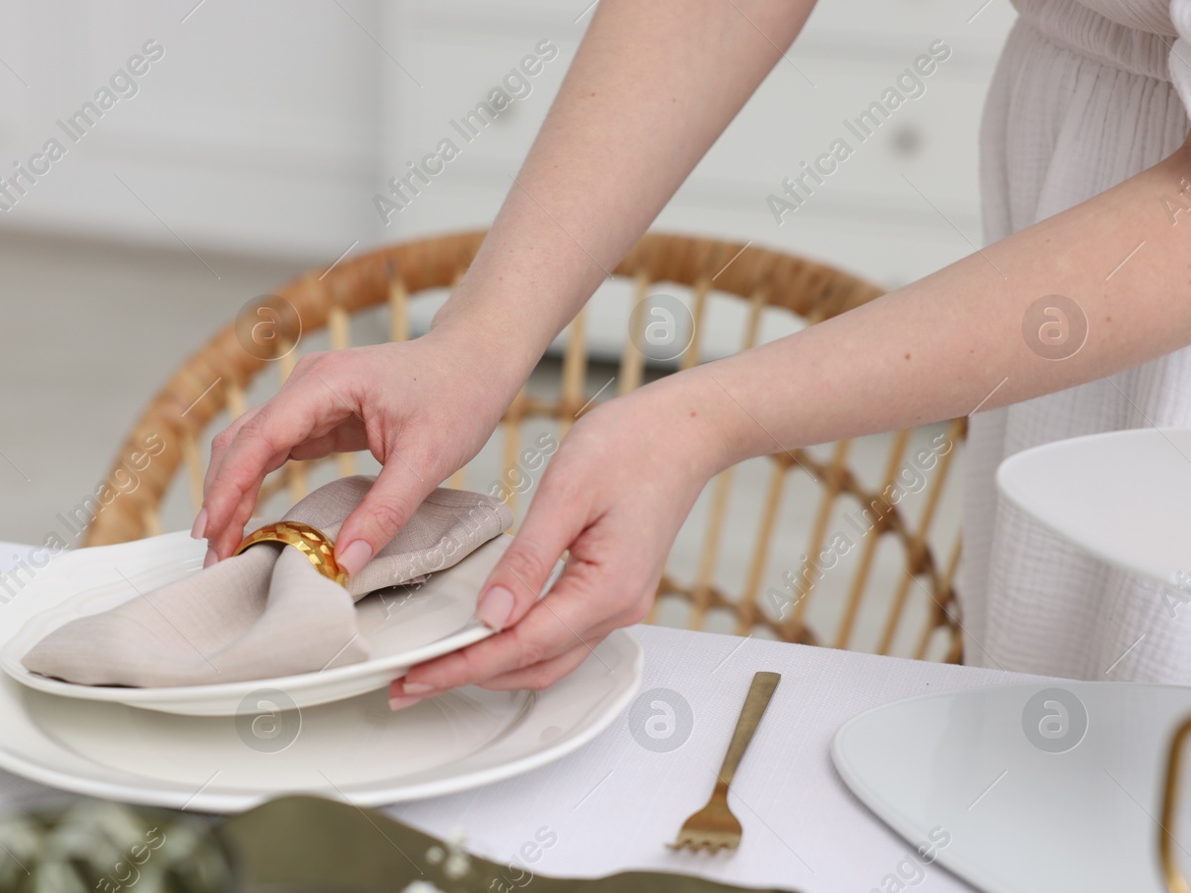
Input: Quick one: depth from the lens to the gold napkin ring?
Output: 90.8 centimeters
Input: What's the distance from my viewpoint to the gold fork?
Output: 83.5 centimeters
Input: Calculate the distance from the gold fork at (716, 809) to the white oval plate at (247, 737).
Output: 18.5 centimeters
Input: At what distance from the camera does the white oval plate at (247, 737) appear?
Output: 87.3 centimeters
